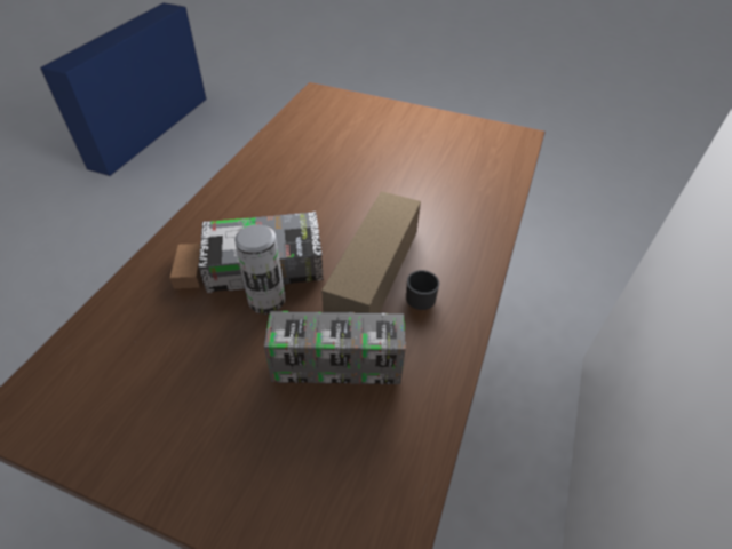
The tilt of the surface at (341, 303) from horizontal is 89°.
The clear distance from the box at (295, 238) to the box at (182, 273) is 0.6 centimeters.
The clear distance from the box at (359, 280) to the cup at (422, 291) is 2.4 centimeters.
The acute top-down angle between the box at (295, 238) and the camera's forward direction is 79°.
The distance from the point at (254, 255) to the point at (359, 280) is 14.6 centimeters.
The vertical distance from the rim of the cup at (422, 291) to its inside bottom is 3.4 centimeters.
